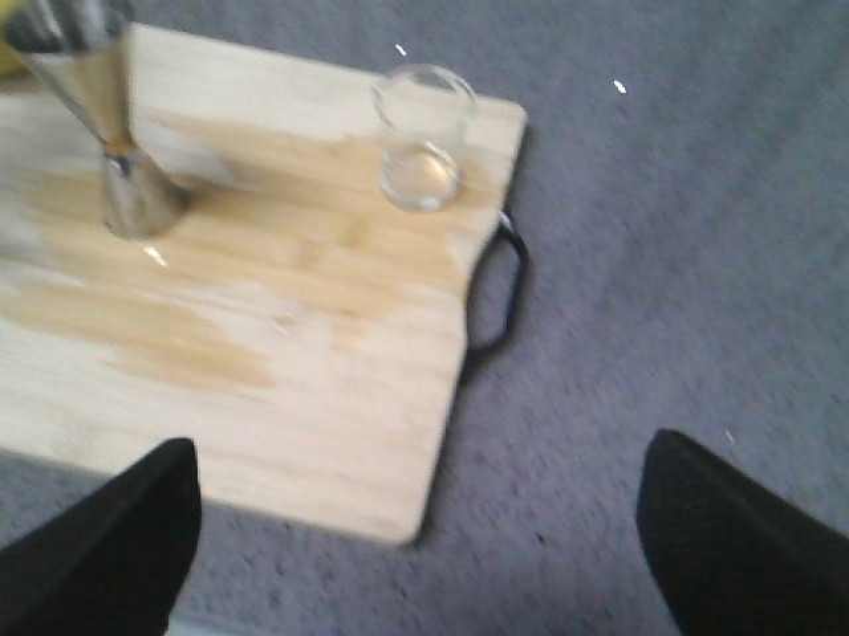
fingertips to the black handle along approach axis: 18.7 cm
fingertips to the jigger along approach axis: 17.3 cm
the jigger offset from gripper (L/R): Left: 13.6 cm
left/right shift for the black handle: Right: 2.6 cm
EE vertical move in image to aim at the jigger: Up
